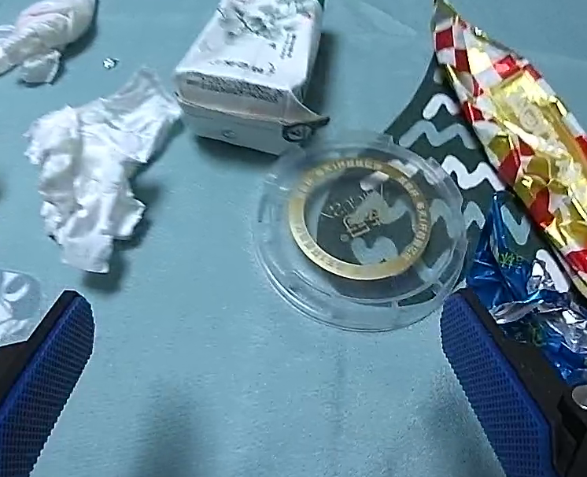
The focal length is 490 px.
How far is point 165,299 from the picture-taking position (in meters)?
0.18

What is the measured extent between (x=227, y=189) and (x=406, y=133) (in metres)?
0.09

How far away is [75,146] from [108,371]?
0.283ft

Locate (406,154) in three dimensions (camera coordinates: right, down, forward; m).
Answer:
(0.052, -0.038, 0.218)

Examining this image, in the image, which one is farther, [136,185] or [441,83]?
[441,83]

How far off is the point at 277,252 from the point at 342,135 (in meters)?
0.07

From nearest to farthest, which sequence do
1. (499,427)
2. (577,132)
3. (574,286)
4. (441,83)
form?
(499,427) < (574,286) < (577,132) < (441,83)

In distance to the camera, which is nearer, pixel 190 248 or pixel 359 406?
pixel 359 406

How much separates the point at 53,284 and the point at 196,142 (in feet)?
0.30

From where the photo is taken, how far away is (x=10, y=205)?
0.20 meters

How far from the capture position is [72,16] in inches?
9.23

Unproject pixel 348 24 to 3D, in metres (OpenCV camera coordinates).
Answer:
(0.034, -0.127, 0.268)

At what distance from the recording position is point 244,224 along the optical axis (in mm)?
196

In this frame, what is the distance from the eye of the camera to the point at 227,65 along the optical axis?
0.19 meters

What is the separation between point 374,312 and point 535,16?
0.26 m

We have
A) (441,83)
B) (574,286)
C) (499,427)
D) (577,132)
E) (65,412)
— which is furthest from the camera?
(441,83)

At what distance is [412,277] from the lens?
186 millimetres

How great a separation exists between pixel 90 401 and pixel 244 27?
0.17 m

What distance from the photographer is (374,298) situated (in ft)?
0.59

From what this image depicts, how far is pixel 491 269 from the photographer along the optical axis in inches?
6.40

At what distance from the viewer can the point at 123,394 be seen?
15.8 centimetres

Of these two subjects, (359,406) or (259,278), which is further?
(259,278)

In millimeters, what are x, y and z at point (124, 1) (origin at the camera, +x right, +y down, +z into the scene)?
(-111, -154, 278)
